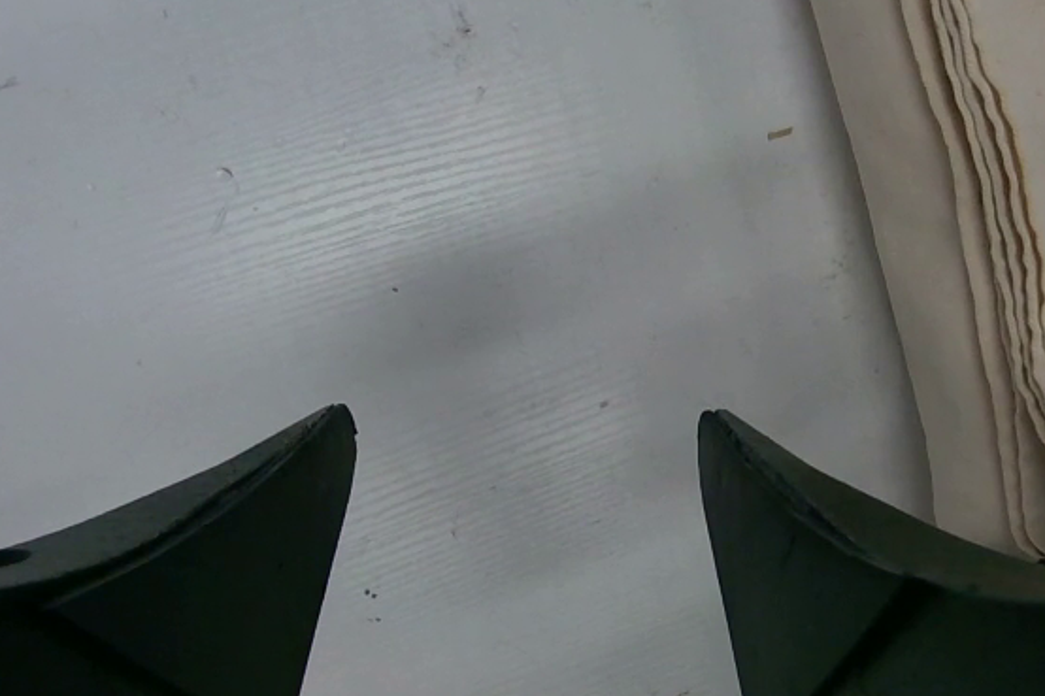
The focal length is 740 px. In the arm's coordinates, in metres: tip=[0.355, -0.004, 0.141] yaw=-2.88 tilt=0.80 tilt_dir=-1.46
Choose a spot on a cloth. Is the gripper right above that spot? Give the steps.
Cloth: at (985, 8)
Going straight down, the gripper lands at: (493, 352)
Offset right in the picture ≈ 0.139 m
Offset up in the picture ≈ 0.106 m
Picture right, in the arm's axes = (cos(yaw), sin(yaw)) = (cos(-2.88), sin(-2.88)) = (-0.966, -0.259)
Picture up, in the arm's axes = (-sin(yaw), cos(yaw)) = (0.259, -0.966)
Move = offset right × picture right + offset up × picture up = 0.139 × (-0.966, -0.259) + 0.106 × (0.259, -0.966) = (-0.107, -0.138) m
Goal = tip + move = (0.355, -0.004) + (-0.107, -0.138) = (0.248, -0.142) m
Length of the move = √((-0.107)² + (-0.138)²) = 0.175 m
Lined up (within 0.02 m)? 0.175 ≥ 0.02, so no
